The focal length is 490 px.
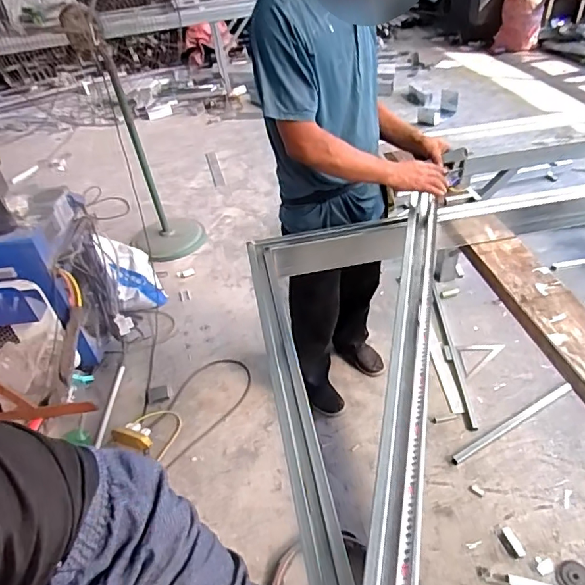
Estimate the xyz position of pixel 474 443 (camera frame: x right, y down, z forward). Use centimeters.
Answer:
(62.9, 52.5, 161.5)

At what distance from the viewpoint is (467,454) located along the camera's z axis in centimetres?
159.0

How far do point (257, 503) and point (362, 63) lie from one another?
1.303 metres

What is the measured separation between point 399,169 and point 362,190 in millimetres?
189

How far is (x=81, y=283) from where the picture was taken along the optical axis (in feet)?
6.165

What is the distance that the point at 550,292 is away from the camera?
119.3 centimetres

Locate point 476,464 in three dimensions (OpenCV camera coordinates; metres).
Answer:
(0.617, 0.578, 1.562)

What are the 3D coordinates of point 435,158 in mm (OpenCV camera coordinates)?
(393, -364, 1337)

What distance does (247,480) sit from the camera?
1600 mm

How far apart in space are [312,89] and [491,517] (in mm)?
1314

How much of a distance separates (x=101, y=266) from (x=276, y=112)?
49.16 inches

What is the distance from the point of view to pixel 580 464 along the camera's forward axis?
1.516 metres

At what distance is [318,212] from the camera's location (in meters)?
1.348

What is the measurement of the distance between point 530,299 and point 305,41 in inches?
31.56

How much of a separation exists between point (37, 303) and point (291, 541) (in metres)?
1.184

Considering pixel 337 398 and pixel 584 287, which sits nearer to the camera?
pixel 337 398

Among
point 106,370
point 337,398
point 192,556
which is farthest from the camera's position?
point 106,370

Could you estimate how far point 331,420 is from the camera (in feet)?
5.714

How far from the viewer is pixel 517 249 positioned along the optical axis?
4.412ft

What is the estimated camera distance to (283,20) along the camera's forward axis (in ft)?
3.449

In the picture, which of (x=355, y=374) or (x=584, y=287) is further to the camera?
(x=584, y=287)

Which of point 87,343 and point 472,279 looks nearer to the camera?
point 87,343

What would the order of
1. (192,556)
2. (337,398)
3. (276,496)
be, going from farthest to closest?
(337,398) > (276,496) > (192,556)
